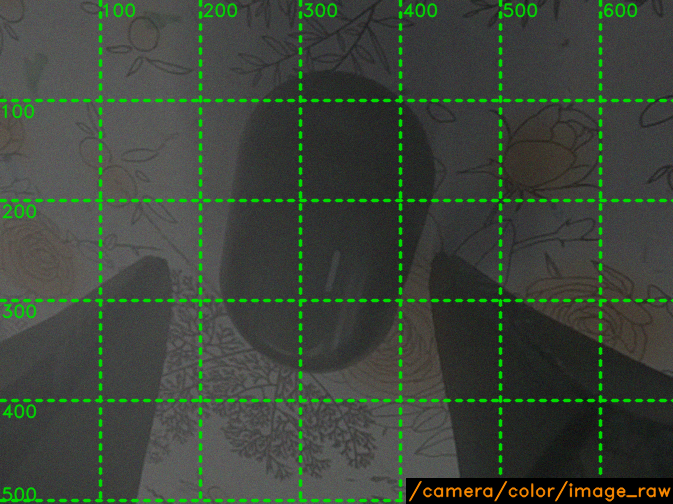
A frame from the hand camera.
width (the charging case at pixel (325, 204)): 3.7 centimetres.
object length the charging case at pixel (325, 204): 5.9 centimetres.
